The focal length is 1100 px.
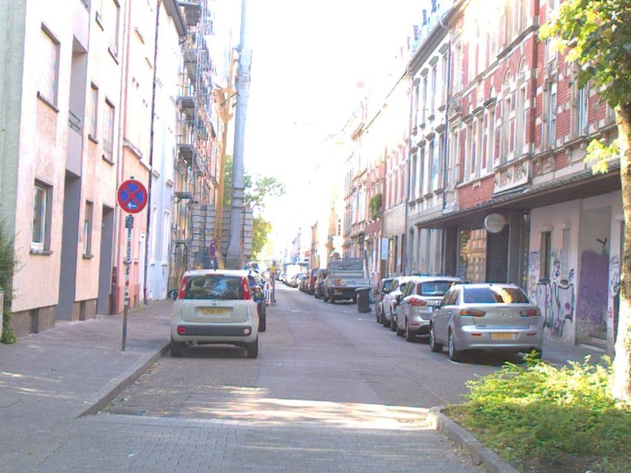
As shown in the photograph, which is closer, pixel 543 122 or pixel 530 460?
pixel 530 460

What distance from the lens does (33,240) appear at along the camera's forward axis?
20.0 m

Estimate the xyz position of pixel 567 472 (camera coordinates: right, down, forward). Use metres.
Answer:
(1.87, 1.69, 8.48)

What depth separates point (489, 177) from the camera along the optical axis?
3872cm

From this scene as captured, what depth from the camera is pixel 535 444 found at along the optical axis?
8936mm

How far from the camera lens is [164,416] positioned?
11.9 meters

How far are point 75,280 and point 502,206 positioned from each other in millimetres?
13106

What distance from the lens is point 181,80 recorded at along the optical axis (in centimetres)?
5279

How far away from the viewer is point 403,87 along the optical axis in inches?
2532

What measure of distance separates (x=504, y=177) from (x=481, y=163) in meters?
4.92

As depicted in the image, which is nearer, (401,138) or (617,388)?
(617,388)

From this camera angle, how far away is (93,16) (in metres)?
25.8

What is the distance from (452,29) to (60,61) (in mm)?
28471

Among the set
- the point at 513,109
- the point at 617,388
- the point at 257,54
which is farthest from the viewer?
the point at 257,54

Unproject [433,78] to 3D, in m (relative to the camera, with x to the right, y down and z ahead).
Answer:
(5.54, -7.17, 52.89)

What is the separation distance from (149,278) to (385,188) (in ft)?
103

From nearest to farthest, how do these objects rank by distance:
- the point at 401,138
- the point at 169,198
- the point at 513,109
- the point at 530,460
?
the point at 530,460 < the point at 513,109 < the point at 169,198 < the point at 401,138

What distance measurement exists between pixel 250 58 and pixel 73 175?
1119 inches

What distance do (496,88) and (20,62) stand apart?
22.7 meters

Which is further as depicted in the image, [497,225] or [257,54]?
[257,54]

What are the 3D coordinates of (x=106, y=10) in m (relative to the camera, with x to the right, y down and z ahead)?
(-5.35, -5.55, 27.95)

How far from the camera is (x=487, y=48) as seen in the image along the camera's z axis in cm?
3996

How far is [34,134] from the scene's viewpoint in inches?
768
